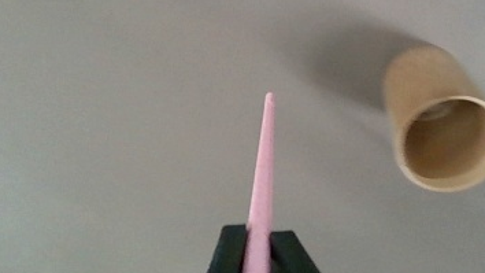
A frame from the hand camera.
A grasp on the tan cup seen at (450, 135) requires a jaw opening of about 78 millimeters.
